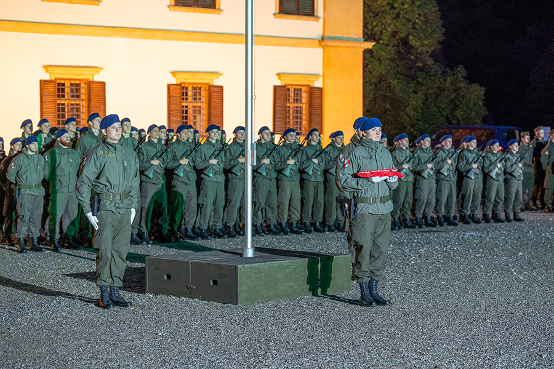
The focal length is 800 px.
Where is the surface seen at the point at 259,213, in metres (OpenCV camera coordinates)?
(-0.33, 0.54, 14.90)

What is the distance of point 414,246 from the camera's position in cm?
1305

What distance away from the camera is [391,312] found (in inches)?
320

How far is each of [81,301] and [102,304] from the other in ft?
1.66

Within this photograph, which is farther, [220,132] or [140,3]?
[140,3]

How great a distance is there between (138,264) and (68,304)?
2844 mm

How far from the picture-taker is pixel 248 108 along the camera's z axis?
30.2 ft

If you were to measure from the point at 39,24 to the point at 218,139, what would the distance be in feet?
27.3

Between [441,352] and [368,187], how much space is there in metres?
2.28

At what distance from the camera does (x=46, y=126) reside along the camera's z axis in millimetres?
14867

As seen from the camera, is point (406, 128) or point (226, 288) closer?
point (226, 288)

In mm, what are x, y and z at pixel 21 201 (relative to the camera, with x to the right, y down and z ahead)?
(-4043, 268, 12727)

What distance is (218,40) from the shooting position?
73.5 ft

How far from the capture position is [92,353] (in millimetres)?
6496

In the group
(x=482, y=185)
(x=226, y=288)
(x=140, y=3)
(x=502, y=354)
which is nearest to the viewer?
(x=502, y=354)

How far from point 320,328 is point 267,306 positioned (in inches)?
40.4

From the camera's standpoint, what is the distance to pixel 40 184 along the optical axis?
1297 cm

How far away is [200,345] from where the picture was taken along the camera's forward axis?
6789 millimetres

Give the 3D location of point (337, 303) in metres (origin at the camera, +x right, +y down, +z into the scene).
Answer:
(0.65, 1.27, 8.58)

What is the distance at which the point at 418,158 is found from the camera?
16.5 meters

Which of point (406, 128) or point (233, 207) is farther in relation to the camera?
point (406, 128)

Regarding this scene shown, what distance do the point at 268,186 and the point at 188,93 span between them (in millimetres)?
8390

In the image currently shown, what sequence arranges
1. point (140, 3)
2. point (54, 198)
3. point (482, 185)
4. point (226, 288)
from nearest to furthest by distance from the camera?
point (226, 288)
point (54, 198)
point (482, 185)
point (140, 3)
